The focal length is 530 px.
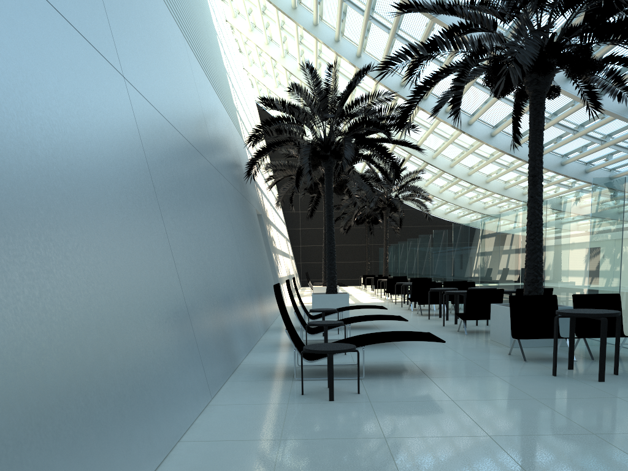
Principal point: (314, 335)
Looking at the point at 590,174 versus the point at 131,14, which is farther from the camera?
the point at 590,174

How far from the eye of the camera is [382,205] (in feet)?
89.7

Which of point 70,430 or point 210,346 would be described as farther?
point 210,346

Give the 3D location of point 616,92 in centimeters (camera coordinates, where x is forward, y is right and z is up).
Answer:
(993, 561, 450)

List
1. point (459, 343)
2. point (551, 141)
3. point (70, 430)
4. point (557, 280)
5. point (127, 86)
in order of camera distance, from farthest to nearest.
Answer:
point (551, 141), point (557, 280), point (459, 343), point (127, 86), point (70, 430)

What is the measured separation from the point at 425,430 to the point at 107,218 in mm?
2940

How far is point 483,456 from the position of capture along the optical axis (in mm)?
3751

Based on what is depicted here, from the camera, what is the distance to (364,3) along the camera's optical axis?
16584mm

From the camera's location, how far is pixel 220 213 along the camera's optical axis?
9183 millimetres

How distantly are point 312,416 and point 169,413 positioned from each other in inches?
51.8

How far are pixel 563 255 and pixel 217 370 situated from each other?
763 centimetres

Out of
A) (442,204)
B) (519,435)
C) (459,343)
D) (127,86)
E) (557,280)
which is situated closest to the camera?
(519,435)

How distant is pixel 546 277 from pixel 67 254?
406 inches

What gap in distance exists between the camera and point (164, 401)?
4097mm

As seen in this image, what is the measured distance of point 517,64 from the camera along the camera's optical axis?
7078 mm

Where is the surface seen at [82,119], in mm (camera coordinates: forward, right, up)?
(3819, -1654, 1541)

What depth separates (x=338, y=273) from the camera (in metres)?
39.2

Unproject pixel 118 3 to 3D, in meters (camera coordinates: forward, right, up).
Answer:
(5.66, -2.07, 3.50)

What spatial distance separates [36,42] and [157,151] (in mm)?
2468

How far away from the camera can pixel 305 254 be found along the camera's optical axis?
39052 millimetres

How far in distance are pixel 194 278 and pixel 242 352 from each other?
2.19 metres

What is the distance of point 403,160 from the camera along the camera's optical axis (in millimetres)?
26365

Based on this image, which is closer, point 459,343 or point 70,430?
point 70,430
